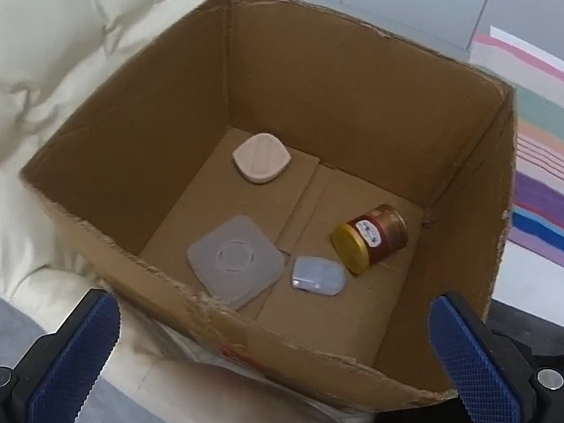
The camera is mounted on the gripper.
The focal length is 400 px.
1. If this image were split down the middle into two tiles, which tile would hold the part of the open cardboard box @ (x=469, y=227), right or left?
Right
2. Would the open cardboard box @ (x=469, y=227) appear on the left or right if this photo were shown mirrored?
Left
